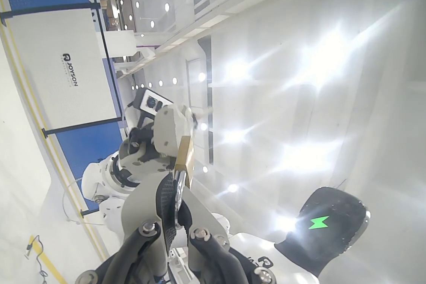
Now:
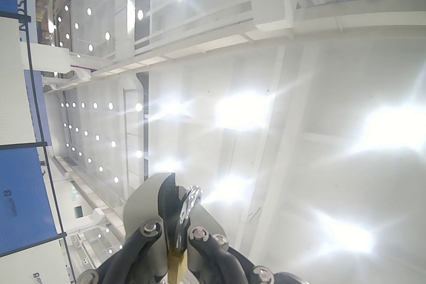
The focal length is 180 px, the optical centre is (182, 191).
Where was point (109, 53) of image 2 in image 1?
[169, 25]
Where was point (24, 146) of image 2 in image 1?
[108, 121]
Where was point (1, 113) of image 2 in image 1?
[90, 96]
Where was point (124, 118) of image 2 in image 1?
[188, 91]
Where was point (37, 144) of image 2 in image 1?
[118, 119]
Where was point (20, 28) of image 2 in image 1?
[93, 16]
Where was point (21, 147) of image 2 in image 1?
[107, 123]
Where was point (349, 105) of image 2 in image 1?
out of view
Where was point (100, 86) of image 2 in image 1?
[164, 61]
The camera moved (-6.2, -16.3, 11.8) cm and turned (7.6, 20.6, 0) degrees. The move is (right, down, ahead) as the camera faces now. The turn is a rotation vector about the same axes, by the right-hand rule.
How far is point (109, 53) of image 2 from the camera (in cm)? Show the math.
Same point in image 1: (169, 25)
Lens distortion: too large to triangulate
Depth ~ 663.6 cm
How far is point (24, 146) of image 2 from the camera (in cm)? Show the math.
Same point in image 1: (108, 121)
Lens distortion: too large to triangulate
Depth ~ 217.5 cm
